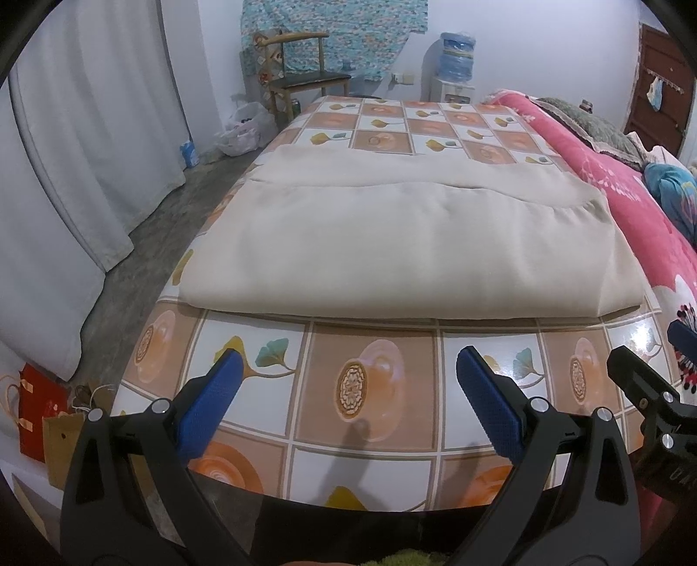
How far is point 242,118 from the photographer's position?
4.877 ft

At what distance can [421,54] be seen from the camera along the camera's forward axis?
140.5 centimetres

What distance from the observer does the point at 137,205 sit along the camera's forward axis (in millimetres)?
976

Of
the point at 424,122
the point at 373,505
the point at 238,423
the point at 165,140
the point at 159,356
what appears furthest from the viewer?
the point at 165,140

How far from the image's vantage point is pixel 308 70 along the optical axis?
4.923ft

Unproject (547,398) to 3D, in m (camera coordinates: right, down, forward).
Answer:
(0.153, 0.094, 0.151)

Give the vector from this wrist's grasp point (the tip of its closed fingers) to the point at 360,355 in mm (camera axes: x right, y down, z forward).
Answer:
(7, 21, 57)

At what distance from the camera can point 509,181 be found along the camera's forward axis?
263 mm

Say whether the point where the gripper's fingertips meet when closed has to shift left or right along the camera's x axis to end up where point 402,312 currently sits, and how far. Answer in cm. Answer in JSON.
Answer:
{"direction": "right", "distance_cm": 3.6}

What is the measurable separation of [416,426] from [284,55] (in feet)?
7.126

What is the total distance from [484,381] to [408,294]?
0.097 meters

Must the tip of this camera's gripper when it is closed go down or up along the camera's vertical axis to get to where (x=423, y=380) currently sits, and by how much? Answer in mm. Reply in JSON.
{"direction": "down", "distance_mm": 37}

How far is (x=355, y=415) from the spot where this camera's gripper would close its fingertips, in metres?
0.064

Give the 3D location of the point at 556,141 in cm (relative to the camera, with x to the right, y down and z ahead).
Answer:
(47.2, -31.3, 41.9)

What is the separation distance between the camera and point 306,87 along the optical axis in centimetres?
113.9

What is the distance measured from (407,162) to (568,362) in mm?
268

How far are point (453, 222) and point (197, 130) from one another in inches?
73.21

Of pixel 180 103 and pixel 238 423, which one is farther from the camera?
pixel 180 103

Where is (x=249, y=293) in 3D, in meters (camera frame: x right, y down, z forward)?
(-0.077, 0.012, 0.193)

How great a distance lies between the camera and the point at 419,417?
157 millimetres

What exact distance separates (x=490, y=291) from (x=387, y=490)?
0.151 meters

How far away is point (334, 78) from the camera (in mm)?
1159

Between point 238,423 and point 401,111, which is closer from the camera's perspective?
point 238,423

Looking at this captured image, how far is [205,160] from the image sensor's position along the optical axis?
1.422 metres

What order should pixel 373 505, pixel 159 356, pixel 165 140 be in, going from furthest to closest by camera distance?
pixel 165 140
pixel 159 356
pixel 373 505

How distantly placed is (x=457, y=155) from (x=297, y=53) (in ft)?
5.991

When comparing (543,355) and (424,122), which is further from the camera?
(424,122)
